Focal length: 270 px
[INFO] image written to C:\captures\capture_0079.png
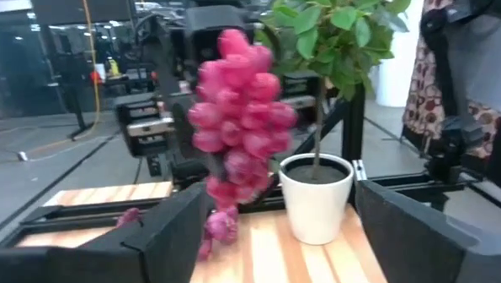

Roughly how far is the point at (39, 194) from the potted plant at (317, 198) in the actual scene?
Roughly 2892 mm.
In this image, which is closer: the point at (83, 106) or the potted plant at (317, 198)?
The potted plant at (317, 198).
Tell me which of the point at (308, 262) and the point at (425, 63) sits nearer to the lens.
The point at (308, 262).
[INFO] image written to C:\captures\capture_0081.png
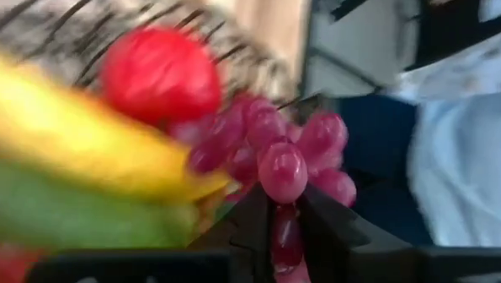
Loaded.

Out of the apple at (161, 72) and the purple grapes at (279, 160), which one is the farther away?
The apple.
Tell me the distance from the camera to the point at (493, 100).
Roughly 593 mm.
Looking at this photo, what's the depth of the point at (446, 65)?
Roughly 1936 mm.
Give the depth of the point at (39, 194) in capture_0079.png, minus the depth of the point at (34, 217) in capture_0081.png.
2357 mm.
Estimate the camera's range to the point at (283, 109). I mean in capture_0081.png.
Roughly 351 mm.
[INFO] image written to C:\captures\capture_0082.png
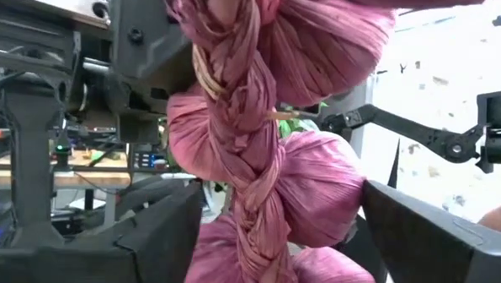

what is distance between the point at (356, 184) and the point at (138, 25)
Roughly 103 mm.
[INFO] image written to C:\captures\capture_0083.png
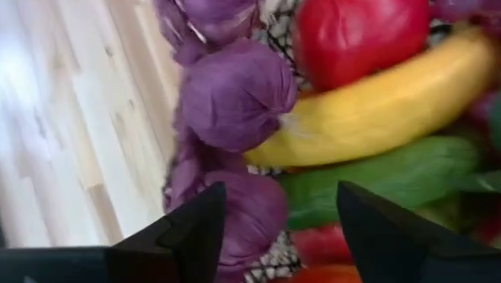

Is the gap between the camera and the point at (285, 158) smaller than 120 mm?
No.
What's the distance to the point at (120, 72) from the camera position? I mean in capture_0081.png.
Roughly 160 mm.
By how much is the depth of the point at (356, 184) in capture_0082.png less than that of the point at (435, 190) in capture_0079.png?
514 mm.
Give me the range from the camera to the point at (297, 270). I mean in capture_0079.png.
Roughly 451 mm.
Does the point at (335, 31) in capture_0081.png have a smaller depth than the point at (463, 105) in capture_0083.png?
No.
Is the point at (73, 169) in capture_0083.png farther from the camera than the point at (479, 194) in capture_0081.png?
No.
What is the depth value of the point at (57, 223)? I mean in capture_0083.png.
Roughly 390 mm.
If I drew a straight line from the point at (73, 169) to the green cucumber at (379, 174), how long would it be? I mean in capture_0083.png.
Roughly 393 mm.
